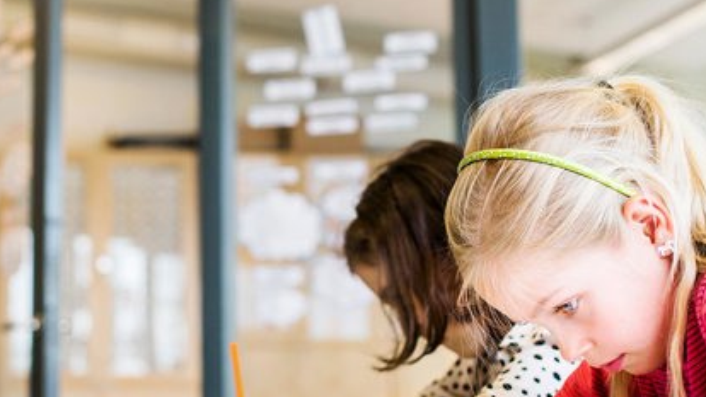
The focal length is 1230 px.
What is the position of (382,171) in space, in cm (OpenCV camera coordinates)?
(4, -4, 163)

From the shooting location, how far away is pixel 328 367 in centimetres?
339

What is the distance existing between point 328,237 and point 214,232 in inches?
12.7

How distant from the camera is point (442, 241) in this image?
154 cm

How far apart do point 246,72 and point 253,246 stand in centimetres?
44

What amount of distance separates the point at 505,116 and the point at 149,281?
5.50 meters

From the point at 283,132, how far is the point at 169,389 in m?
3.53

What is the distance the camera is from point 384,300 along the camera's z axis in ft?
5.18

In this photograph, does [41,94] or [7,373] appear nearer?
[41,94]

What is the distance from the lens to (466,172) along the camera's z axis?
1.15m

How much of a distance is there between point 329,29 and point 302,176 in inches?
15.4

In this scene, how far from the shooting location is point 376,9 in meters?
3.12

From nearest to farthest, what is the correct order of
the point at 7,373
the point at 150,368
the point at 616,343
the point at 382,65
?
the point at 616,343 → the point at 382,65 → the point at 7,373 → the point at 150,368

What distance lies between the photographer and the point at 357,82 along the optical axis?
3130 mm

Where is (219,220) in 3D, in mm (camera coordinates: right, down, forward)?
(-328, 54, 3021)

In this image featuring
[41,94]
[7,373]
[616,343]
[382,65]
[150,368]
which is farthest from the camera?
[150,368]

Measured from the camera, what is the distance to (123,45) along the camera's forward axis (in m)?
6.15

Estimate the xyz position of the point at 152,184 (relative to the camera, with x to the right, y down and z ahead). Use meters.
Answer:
(-1.06, -0.07, 6.56)

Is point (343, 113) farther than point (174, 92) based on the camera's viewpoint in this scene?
No

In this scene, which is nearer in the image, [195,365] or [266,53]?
[266,53]

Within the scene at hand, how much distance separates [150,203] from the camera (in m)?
6.54

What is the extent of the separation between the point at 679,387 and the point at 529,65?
191 cm

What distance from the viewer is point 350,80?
3.14 m
